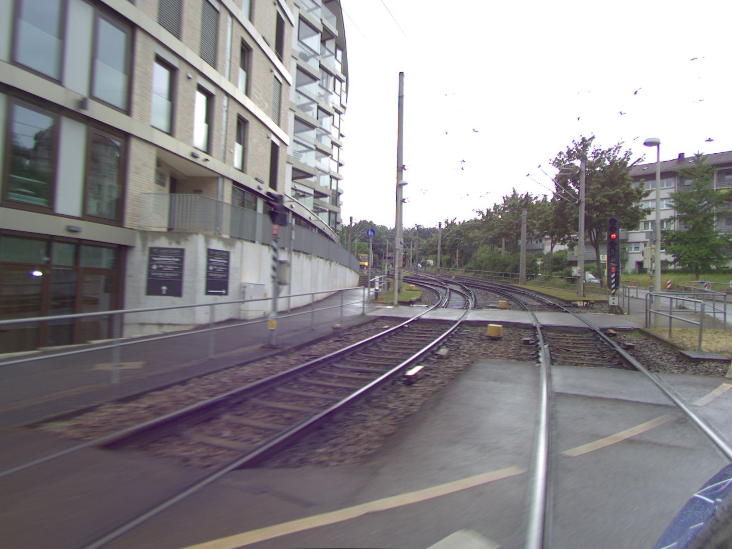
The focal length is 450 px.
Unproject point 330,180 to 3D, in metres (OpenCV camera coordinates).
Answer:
(-3.05, -7.71, 38.48)

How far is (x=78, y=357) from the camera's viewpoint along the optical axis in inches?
304

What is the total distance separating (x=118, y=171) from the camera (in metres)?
11.6

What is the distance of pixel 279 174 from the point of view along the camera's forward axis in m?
20.8

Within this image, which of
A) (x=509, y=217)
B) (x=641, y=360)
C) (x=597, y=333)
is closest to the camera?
(x=641, y=360)

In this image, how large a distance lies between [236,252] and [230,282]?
2.97 ft

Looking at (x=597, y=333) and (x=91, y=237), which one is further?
(x=597, y=333)

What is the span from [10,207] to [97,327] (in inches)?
189

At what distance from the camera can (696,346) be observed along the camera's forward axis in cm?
935

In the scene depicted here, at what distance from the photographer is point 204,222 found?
12298 mm

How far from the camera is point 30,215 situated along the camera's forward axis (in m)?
9.38

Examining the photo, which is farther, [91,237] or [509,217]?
[509,217]

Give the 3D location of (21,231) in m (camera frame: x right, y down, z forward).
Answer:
(-7.44, -0.90, 9.43)

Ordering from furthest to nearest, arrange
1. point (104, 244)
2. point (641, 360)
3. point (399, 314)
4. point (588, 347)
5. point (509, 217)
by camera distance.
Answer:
point (509, 217) → point (399, 314) → point (104, 244) → point (588, 347) → point (641, 360)

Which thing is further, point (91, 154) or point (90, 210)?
point (90, 210)

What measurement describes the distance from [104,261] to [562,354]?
41.0ft

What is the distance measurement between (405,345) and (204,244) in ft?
20.0

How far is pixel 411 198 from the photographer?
26938 millimetres

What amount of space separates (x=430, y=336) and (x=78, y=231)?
351 inches

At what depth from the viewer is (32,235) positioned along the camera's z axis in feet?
31.7

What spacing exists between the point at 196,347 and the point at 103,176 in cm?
798

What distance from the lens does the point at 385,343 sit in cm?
1064

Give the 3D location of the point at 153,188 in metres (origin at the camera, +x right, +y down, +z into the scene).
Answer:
(-6.44, -2.49, 13.40)
